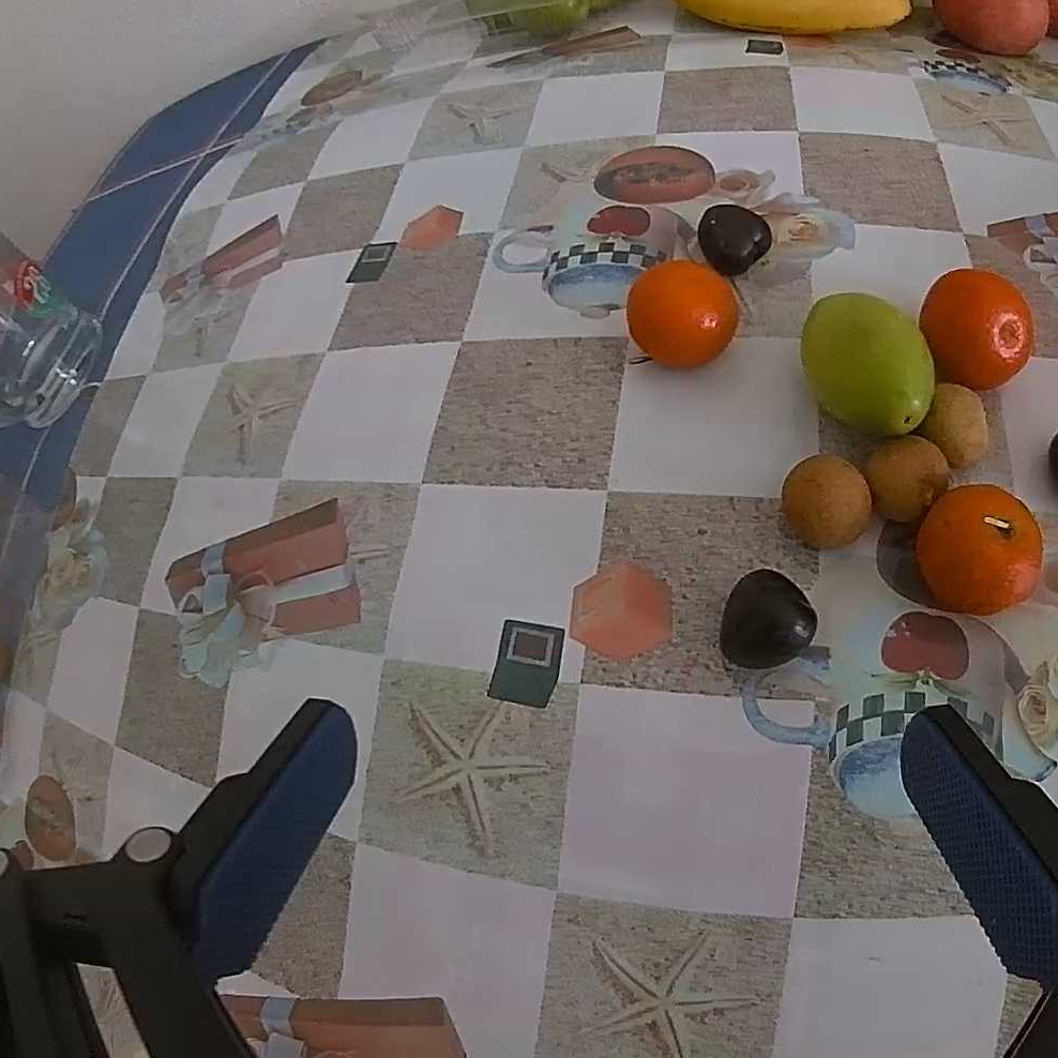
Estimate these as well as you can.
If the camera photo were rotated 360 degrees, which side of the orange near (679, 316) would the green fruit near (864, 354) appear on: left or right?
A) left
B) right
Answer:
B
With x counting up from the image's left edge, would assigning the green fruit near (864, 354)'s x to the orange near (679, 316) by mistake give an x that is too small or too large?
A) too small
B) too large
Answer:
B
